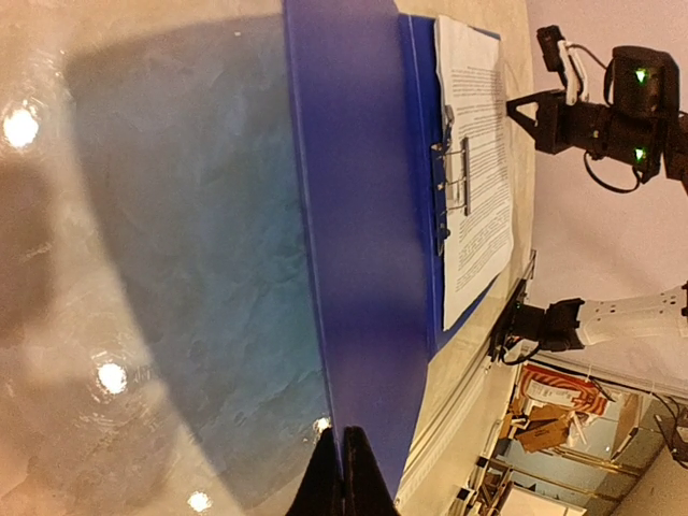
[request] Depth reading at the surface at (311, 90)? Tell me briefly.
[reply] It's about 0.171 m away.
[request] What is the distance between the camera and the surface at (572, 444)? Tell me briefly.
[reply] Somewhere near 3.172 m.
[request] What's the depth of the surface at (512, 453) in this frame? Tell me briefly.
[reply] Roughly 3.883 m.
